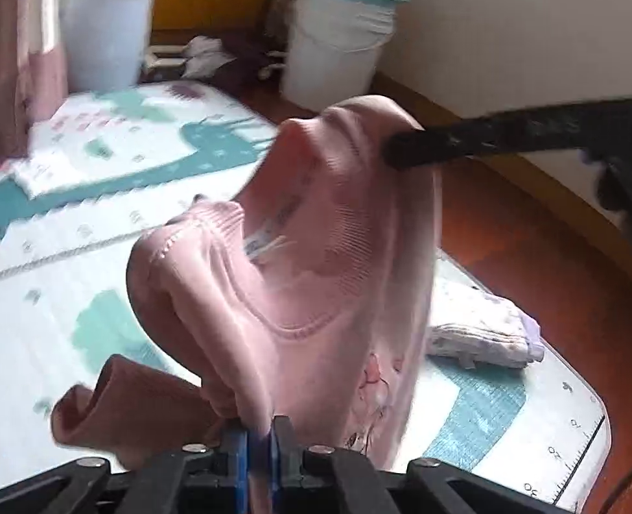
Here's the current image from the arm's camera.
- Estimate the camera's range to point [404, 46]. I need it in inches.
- 65 in
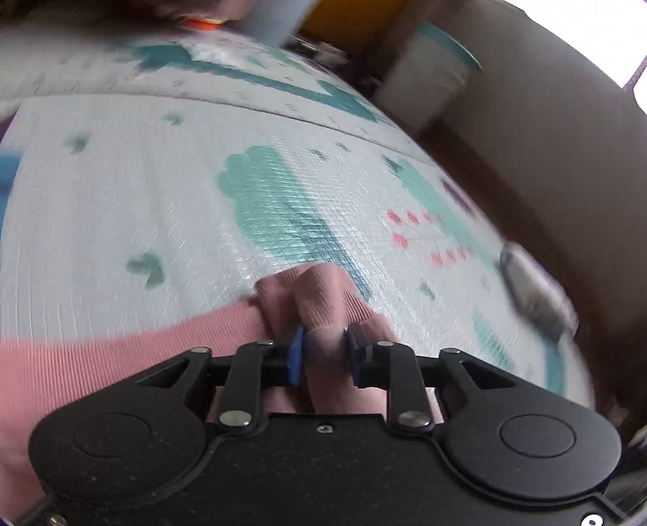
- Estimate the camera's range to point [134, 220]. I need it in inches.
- 6 in
